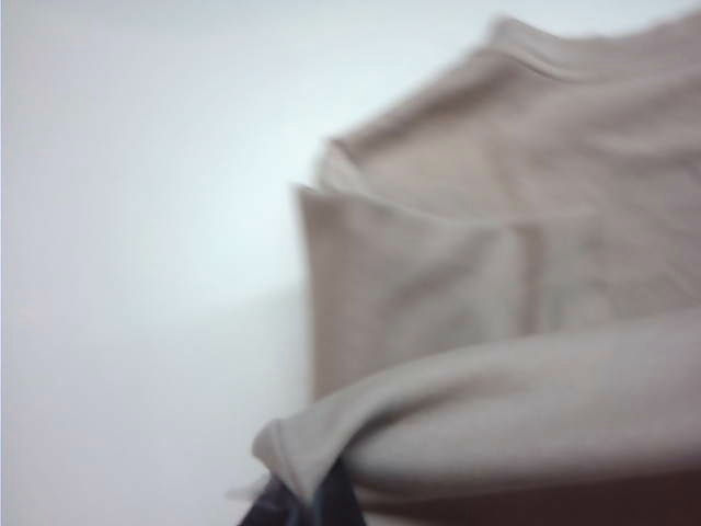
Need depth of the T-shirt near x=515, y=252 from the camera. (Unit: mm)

The T-shirt near x=515, y=252 sits about 212mm away.

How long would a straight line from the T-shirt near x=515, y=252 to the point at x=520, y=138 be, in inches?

Approximately 2.8in.

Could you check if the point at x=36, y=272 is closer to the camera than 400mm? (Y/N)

Y

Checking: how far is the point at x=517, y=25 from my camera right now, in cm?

That's 26.7cm.

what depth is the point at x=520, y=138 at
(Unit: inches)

9.8in or so.

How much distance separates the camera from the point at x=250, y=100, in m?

The camera is 0.259m from the point at x=250, y=100.

